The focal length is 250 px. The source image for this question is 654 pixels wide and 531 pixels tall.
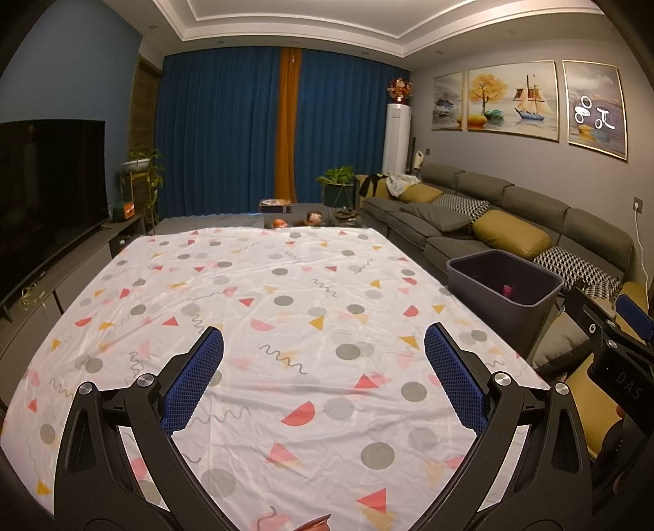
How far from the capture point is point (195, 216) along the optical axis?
3033 mm

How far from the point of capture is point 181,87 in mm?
2282

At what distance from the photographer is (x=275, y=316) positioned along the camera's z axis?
0.360 meters

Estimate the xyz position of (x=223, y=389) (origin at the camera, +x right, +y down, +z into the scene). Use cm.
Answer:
(-11.1, 14.1, 23.0)

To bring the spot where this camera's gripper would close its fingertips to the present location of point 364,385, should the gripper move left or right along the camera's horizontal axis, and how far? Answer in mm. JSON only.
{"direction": "right", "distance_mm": 46}

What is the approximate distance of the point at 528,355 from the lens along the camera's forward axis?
385 millimetres

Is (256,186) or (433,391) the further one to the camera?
(256,186)

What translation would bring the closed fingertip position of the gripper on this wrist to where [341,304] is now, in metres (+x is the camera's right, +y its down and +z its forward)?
(0.027, 0.039, 0.273)

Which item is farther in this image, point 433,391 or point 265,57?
point 265,57

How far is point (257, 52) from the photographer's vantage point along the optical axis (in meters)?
2.362

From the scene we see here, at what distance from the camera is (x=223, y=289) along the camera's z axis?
41.4 centimetres

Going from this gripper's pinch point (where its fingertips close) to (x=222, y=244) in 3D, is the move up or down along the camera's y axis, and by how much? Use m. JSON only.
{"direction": "up", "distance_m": 0.076}

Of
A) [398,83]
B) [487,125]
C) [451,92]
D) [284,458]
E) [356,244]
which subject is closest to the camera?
[284,458]

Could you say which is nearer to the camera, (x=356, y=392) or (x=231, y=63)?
(x=356, y=392)

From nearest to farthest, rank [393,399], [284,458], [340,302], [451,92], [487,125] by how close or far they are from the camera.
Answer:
[284,458] < [393,399] < [340,302] < [487,125] < [451,92]

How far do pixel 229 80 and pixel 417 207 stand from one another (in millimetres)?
2803

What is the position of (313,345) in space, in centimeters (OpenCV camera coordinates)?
(-1.4, 11.1, 31.1)

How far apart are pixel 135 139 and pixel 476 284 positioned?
3.184m

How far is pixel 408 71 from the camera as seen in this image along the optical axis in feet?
9.487

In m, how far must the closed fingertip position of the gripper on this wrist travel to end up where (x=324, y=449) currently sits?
0.147

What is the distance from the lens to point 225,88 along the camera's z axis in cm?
247.2

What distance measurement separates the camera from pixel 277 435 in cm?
19.0

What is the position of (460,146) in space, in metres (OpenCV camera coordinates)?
(1.549, -1.300, 2.333)

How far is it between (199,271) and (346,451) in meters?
0.427

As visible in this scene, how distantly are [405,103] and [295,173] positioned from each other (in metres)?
1.914

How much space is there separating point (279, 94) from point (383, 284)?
321.1cm

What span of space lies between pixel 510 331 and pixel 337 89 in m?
3.521
